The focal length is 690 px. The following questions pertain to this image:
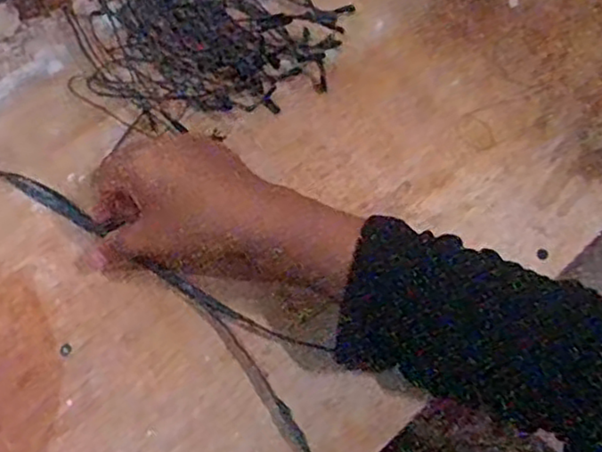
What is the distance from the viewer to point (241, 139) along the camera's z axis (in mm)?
494

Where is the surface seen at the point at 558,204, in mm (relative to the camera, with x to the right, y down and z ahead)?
(176, -15, 480)

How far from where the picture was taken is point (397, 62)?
20.97 inches

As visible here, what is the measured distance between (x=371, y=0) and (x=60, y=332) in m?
0.35

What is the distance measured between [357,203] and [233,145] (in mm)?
97

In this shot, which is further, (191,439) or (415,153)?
(415,153)

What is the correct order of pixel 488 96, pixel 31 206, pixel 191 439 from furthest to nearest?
1. pixel 488 96
2. pixel 31 206
3. pixel 191 439

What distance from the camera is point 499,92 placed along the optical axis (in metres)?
0.52

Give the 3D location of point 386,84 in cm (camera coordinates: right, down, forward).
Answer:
(6.4, -10.7, 52.3)

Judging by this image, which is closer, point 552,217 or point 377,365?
point 377,365

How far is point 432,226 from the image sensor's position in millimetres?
471

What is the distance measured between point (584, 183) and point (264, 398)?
26.6 centimetres

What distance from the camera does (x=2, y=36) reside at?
20.26 inches

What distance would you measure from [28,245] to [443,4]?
1.208 feet

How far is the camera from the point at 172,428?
40.6cm

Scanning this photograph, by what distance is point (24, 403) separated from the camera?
408 millimetres

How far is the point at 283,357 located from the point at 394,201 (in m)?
0.14

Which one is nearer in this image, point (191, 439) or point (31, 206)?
point (191, 439)

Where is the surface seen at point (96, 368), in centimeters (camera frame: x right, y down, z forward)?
(-12.6, 8.8, 42.1)

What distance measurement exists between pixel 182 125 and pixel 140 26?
93 mm

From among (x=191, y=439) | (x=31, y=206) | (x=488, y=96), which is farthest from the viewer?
(x=488, y=96)

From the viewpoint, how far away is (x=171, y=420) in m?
0.41

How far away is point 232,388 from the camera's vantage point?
1.368 ft
